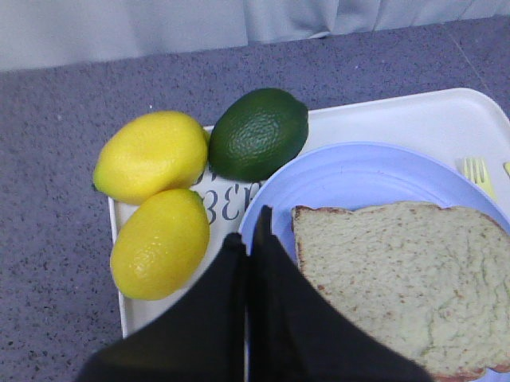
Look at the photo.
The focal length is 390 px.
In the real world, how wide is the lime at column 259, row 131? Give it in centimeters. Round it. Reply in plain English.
Side to side, the width of the lime at column 259, row 131 is about 6 centimeters.
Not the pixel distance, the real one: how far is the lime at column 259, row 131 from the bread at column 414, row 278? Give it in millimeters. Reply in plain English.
The lime at column 259, row 131 and the bread at column 414, row 278 are 142 millimeters apart.
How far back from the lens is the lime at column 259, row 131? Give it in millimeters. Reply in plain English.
The estimated depth of the lime at column 259, row 131 from the camera is 286 millimeters.
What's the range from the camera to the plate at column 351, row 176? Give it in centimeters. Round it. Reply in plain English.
The depth of the plate at column 351, row 176 is 33 centimeters.
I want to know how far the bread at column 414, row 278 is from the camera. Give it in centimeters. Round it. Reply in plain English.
The depth of the bread at column 414, row 278 is 25 centimeters.
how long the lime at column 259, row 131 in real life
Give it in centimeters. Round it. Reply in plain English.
The overall length of the lime at column 259, row 131 works out to 9 centimeters.
